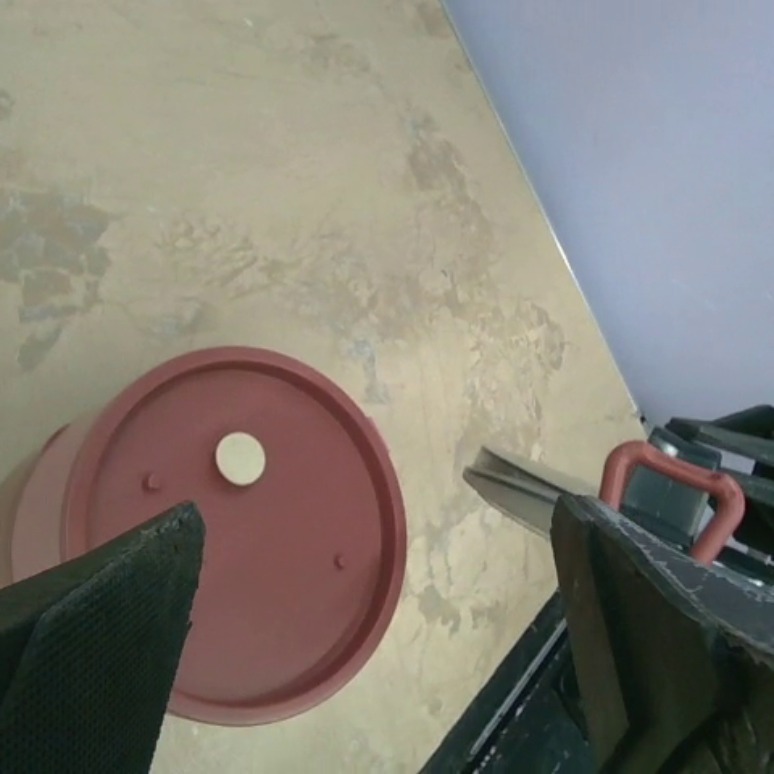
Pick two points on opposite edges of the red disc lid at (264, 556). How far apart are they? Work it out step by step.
Actual span ≈ 14.6 cm
Edges: (143, 377), (347, 679)
Span in pixels = √((347 - 143)² + (679 - 377)²) = 364 px
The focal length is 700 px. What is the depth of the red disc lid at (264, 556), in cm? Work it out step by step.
Distance = focal length × actual span / span in pixels = 700 × 14.6 / 364 = 28.1 cm
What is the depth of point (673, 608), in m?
0.09
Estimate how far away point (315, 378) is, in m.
0.31
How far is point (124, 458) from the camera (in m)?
0.25
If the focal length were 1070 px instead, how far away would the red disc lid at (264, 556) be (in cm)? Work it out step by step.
Distance = focal length × actual span / span in pixels = 1070 × 14.6 / 364 = 42.9 cm
